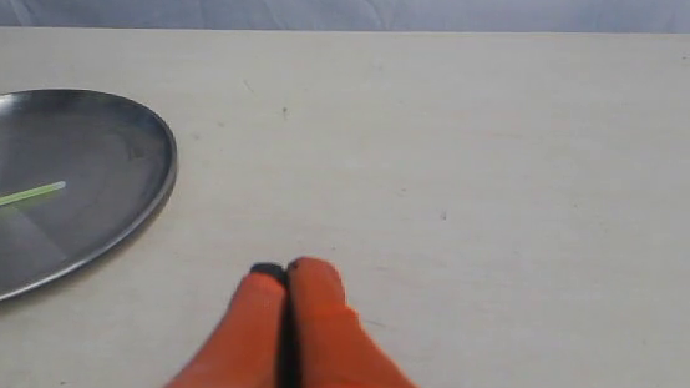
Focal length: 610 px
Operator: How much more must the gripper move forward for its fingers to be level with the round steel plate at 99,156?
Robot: The round steel plate at 99,156: 34.4cm.
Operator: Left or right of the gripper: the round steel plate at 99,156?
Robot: Left for the round steel plate at 99,156.
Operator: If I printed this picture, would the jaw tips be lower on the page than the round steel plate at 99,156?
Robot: Yes.
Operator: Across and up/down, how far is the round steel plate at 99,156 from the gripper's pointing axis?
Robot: Shift 14.3cm left and 10.4cm down.
